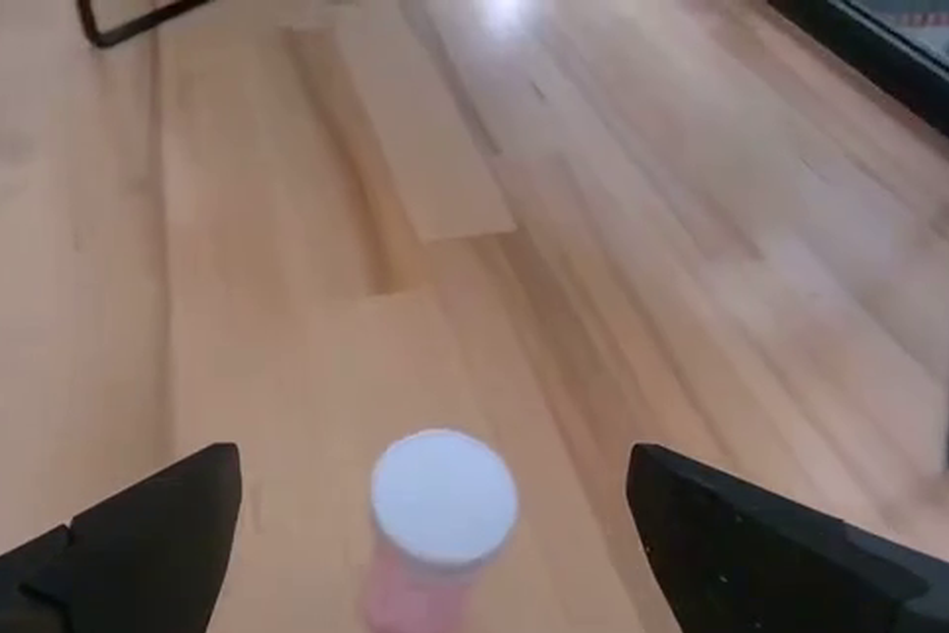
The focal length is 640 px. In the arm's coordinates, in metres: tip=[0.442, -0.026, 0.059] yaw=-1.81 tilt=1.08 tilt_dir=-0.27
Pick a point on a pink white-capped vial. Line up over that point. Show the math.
Pink white-capped vial: pixel (441, 488)
Going straight down, the gripper lands at: (440, 477)
Offset right in the picture ≈ 0.000 m
Offset up in the picture ≈ -0.002 m
Picture right, in the arm's axes = (cos(yaw), sin(yaw)) = (cos(-1.81), sin(-1.81)) = (-0.237, -0.972)
Picture up, in the arm's axes = (-sin(yaw), cos(yaw)) = (0.972, -0.237)
Move = offset right * picture right + offset up * picture up = 0.000 * (-0.237, -0.972) + (-0.002) * (0.972, -0.237) = (-0.002, 0.000) m
Goal = tip + move = (0.442, -0.026) + (-0.002, 0.000) = (0.440, -0.026) m
Distance to move = sqrt((-0.002)^2 + 0.000^2) = 0.002 m
Already lined up (within 0.02 m)? 0.002 < 0.02, so yes
